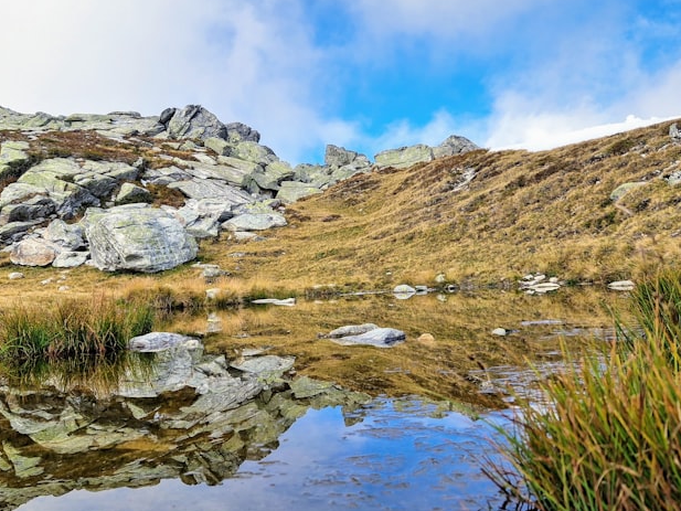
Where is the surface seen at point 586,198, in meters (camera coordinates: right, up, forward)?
(16.97, 4.03, 40.96)

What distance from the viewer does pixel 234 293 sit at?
29.7m

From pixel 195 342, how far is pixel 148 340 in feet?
4.71

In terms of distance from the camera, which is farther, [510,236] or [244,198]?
[244,198]

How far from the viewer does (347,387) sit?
972 centimetres

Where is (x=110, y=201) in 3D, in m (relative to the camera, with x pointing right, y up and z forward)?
(-23.45, 5.53, 52.40)

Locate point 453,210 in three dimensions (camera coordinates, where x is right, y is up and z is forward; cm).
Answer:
(983, 407, 5067)

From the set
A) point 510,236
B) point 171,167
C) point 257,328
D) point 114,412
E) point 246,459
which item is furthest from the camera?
point 171,167

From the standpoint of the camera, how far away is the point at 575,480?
10.8 feet

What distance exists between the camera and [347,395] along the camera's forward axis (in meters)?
9.16

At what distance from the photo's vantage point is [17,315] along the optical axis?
14739 millimetres

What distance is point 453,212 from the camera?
165 ft

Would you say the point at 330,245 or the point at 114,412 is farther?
the point at 330,245

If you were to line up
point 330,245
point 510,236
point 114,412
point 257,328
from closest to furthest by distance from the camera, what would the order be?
point 114,412 → point 257,328 → point 510,236 → point 330,245

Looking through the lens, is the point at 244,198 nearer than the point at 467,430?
No

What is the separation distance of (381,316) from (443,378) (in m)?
11.2

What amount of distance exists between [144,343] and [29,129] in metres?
72.4

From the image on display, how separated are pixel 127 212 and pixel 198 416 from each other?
127 ft

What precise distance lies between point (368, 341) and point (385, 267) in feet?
86.0

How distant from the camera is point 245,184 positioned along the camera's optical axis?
70.1 m

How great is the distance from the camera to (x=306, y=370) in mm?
11354

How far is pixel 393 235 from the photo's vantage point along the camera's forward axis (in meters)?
48.9

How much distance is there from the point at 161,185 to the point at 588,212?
41.6 metres
